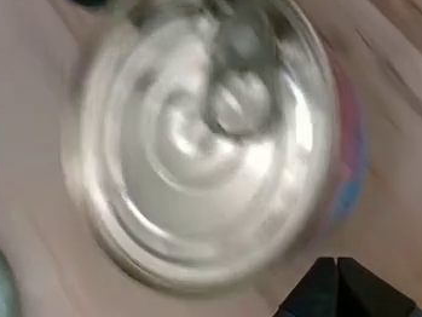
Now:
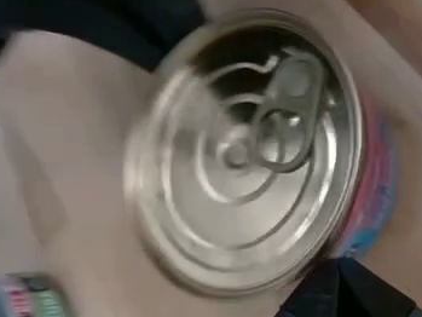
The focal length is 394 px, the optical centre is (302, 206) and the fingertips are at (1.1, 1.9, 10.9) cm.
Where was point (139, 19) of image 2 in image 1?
out of view
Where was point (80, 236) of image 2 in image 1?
[12, 189]
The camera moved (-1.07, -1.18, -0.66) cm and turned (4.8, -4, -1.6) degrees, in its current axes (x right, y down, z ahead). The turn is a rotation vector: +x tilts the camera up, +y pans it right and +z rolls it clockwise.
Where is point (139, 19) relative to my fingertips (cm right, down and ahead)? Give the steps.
Match in image 1: out of view, so can't triangulate
Depth by eye ≈ 13.8 cm
Right of the camera = (x - centre x) · depth / focal length = (139 - 302) · 13.8 / 394 = -5.7 cm
Down from the camera = (y - centre y) · depth / focal length = (19 - 206) · 13.8 / 394 = -6.5 cm
From the fingertips = (right, down, depth) - fingertips = (-5.7, -6.5, 13.8) - (1.1, 1.9, 10.9) = (-6.8, -8.4, 2.9) cm
Between the fingers? no
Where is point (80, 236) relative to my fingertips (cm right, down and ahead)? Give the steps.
Match in image 1: (12, 189)
Lens distortion: small
Without the rotation = (12, 189) rotated by (-4.8, 4, 1.6) degrees = (53, 215)
Parallax in x = 53 - 80 = -27 px
Pixels from centre = 53 - 302 = -249 px
Depth = (focal length · move right - pixels from centre · move ahead) / parallax = (394 · (-1.07) - (-249) · (-0.66)) / (-27) = (-421.58 - 164.34) / (-27) = -585.92 / (-27) = 21.7 cm
Right of the camera ≈ -12.4 cm
Down from the camera ≈ 1.7 cm
From the fingertips = (right, down, depth) - fingertips = (-12.4, 1.7, 21.7) - (1.1, 1.9, 10.9) = (-13.5, -0.2, 10.8) cm
Between the fingers? no
